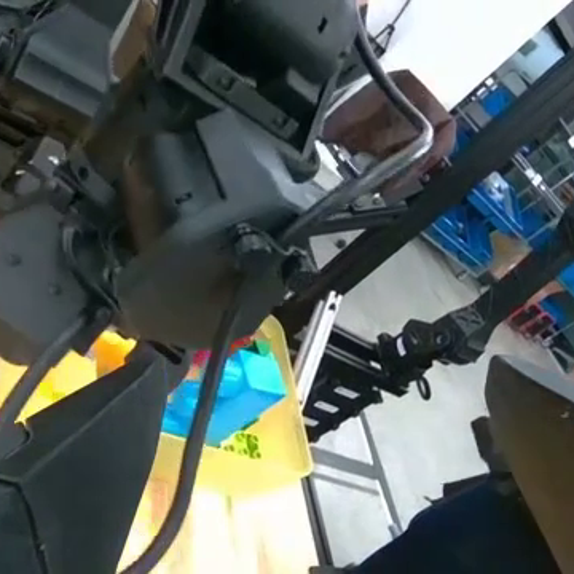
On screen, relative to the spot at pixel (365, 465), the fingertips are higher.
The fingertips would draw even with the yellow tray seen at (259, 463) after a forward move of 24 cm.
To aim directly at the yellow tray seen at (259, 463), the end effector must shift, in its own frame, down.
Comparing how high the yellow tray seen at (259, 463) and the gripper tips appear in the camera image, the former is lower.
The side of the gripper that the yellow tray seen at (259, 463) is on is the left.
